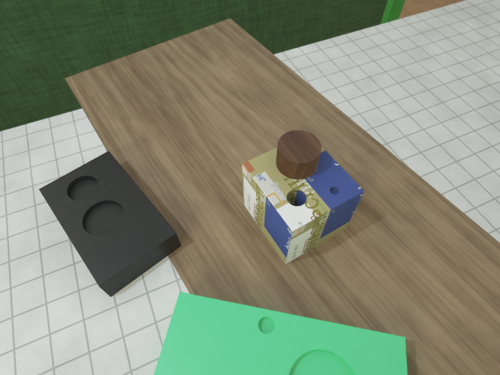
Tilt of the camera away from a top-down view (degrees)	34
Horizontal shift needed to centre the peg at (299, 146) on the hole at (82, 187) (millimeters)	195
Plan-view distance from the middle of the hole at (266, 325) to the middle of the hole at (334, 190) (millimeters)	108
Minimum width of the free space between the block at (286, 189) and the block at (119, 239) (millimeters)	72
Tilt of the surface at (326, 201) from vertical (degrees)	90
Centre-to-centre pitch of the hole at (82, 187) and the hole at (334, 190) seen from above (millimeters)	224
